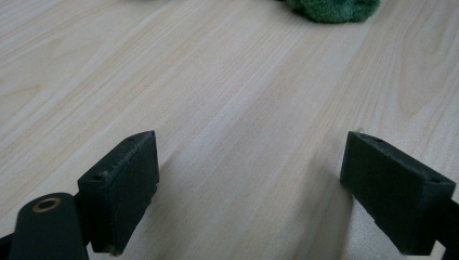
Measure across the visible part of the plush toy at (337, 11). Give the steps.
True span ~ 4.8 cm
Edge pixels: (296, 11), (375, 11)
Span in pixels = 375 - 296 = 79 px
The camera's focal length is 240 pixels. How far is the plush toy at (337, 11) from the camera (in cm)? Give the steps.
Distance = focal length * true span / span in pixels = 240 * 4.8 / 79 = 14.6 cm
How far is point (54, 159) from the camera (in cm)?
10.8
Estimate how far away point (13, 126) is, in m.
0.116
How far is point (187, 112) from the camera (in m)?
0.120
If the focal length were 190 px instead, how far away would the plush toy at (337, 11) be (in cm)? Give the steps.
Distance = focal length * true span / span in pixels = 190 * 4.8 / 79 = 11.5 cm
